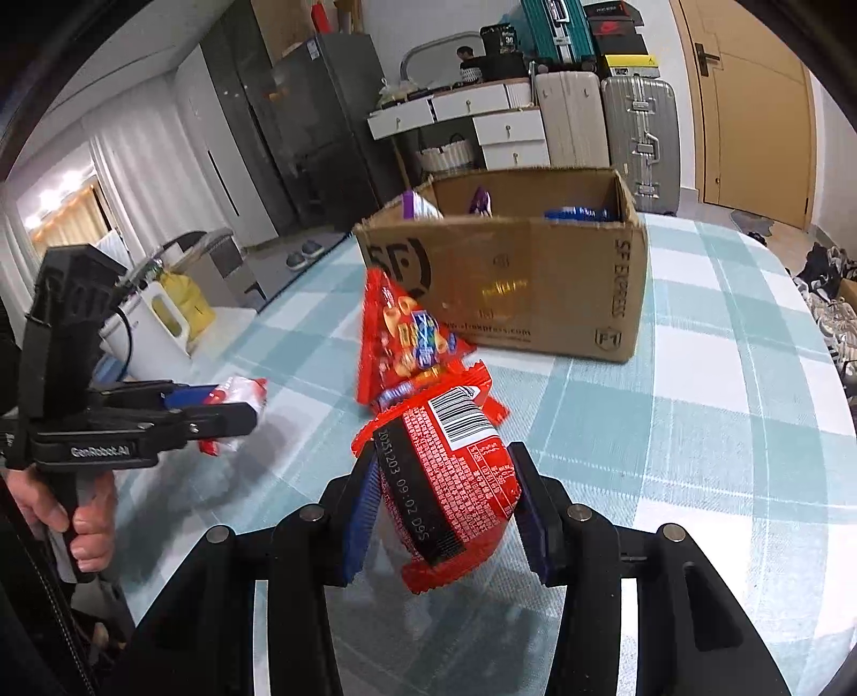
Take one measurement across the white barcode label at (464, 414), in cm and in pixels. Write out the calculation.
Physical span: about 1.5 cm
Edge pixels: (440, 425), (479, 409)
Span in the image = sqrt((479 - 440)^2 + (425 - 409)^2) = 42 px
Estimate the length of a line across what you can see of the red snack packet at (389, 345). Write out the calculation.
Physical span: about 7.6 cm
Edge pixels: (358, 384), (421, 308)
Span in the image = sqrt((421 - 358)^2 + (384 - 308)^2) = 99 px
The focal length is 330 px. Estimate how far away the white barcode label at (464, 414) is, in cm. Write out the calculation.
Distance from the camera = focal length * physical span / span in the image = 330 * 1.5 / 42 = 11.8 cm
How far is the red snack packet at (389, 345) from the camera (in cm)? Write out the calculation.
Distance from the camera = focal length * physical span / span in the image = 330 * 7.6 / 99 = 25.3 cm
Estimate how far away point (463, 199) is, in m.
0.360
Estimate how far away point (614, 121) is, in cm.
117.7
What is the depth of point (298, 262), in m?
2.199
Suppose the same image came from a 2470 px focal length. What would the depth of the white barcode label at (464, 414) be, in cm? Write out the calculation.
Distance from the camera = focal length * physical span / span in the image = 2470 * 1.5 / 42 = 88.2 cm
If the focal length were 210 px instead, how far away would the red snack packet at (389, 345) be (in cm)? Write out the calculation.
Distance from the camera = focal length * physical span / span in the image = 210 * 7.6 / 99 = 16.1 cm
